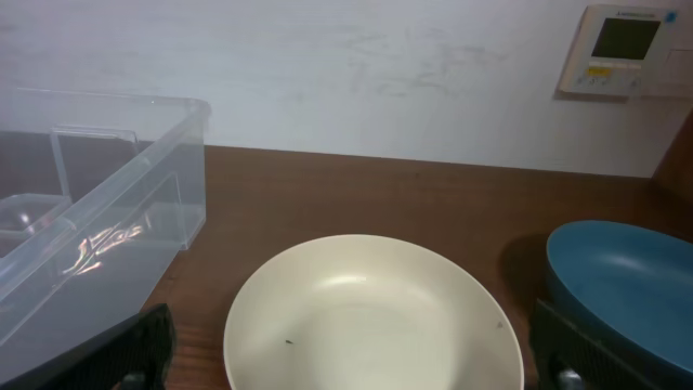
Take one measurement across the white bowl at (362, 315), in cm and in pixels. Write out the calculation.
True size ≈ 20.0 cm
Opposite edges: (230, 312), (502, 312)
Size in the image = 502 - 230 = 272 px
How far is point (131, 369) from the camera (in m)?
0.080
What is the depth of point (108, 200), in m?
0.215
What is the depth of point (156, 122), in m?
0.407
